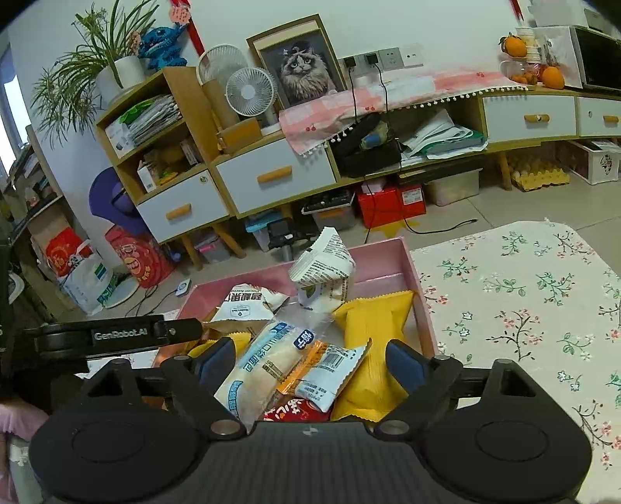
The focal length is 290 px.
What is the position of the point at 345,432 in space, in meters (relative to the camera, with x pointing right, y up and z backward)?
(0.007, -0.034, -0.055)

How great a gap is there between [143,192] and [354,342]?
3.727ft

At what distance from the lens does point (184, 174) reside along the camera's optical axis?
93.2cm

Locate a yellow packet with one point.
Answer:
[372, 330]

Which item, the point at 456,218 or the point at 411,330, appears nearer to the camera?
the point at 411,330

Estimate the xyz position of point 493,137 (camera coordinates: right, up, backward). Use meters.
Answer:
(0.606, 0.454, -0.742)

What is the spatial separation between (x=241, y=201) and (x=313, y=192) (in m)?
0.249

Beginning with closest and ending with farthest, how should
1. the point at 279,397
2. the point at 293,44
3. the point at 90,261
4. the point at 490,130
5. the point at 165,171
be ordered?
the point at 279,397 → the point at 490,130 → the point at 293,44 → the point at 165,171 → the point at 90,261

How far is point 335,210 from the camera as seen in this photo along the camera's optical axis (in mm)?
993

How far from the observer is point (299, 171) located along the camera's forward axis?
0.882 metres

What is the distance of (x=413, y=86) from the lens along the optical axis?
2.373 ft

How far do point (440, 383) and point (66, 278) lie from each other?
1.725 meters

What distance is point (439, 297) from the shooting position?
253 millimetres

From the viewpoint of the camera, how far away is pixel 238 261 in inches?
44.74

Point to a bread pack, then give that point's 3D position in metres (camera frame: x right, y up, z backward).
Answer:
(264, 361), at (-0.034, -0.063, -0.198)

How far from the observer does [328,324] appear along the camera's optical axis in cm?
23.7

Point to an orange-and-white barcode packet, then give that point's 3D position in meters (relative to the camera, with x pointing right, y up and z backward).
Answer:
[326,371], at (0.009, -0.056, -0.159)

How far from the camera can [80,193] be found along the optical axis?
4.013 feet

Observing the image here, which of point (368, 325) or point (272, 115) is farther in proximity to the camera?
point (272, 115)

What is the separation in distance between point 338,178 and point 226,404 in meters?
0.836
